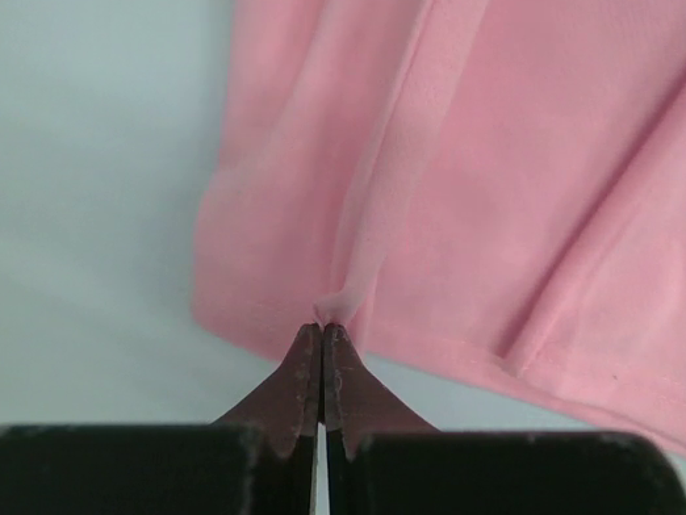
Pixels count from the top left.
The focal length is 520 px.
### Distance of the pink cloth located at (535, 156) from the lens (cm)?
Approx. 15.7 cm

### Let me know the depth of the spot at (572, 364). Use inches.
Approx. 7.0 in

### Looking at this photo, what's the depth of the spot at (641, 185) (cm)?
Approx. 15.4 cm

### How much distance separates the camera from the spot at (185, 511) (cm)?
Approx. 3.0 cm

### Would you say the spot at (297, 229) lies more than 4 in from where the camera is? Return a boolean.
True

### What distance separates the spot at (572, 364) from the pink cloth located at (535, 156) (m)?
Approx. 0.074 m

